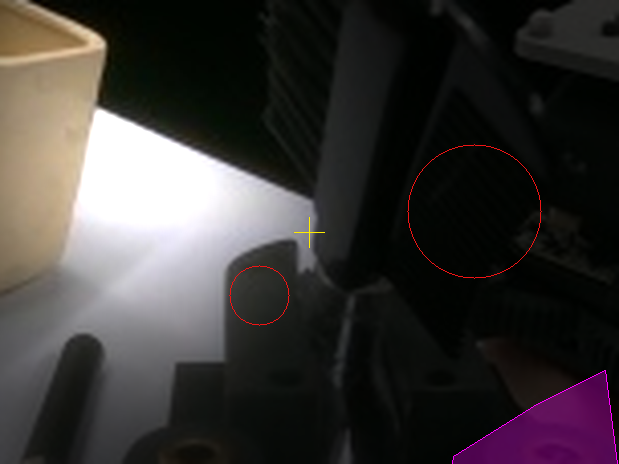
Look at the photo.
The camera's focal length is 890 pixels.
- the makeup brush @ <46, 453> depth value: 10.7 inches
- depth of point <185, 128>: 47.1 inches
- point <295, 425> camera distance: 3.1 inches
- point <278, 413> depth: 3.1 inches
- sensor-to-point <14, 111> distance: 12.2 inches
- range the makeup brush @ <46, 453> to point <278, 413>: 8.5 inches
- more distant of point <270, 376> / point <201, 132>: point <201, 132>
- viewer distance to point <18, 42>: 14.6 inches
